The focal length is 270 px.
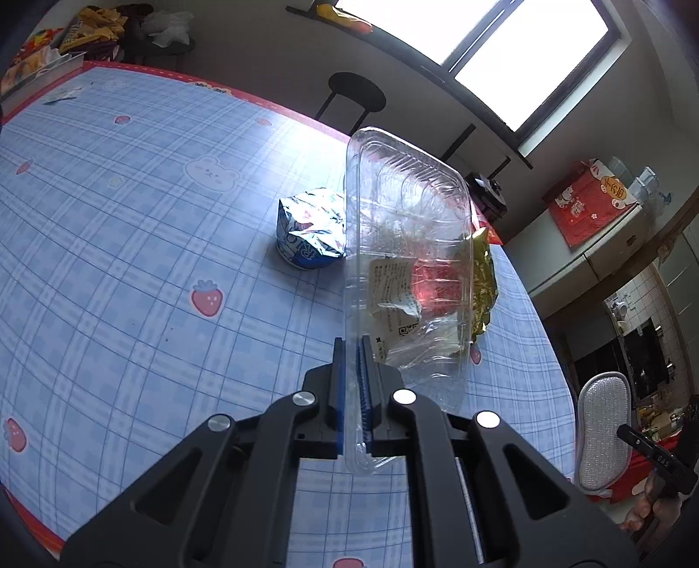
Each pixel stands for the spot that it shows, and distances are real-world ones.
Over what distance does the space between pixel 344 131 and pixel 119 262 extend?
1261 mm

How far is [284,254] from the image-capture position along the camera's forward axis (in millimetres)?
235

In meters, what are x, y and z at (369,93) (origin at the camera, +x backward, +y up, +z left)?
(-0.863, 0.726, -0.077)

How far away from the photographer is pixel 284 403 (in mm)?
72

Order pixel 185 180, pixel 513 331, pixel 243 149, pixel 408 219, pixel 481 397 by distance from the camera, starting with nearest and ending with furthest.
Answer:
pixel 408 219 < pixel 185 180 < pixel 481 397 < pixel 243 149 < pixel 513 331

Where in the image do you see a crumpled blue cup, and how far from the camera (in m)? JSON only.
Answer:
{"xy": [310, 230], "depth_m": 0.239}

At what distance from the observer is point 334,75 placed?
0.83 m

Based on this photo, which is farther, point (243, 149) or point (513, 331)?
point (513, 331)

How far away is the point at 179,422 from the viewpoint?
0.12 meters

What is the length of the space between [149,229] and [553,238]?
186.7 cm

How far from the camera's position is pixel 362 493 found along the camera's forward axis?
0.15 metres

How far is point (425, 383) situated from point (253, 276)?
155mm

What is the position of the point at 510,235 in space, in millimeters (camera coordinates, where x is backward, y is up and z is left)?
(-1785, 346, -1237)

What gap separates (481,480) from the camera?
0.155ft

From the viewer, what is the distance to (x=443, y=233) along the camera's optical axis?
0.16 m

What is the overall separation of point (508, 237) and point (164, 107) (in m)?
2.14

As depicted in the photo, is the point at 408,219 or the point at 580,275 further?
the point at 580,275

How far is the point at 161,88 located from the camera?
28.8cm
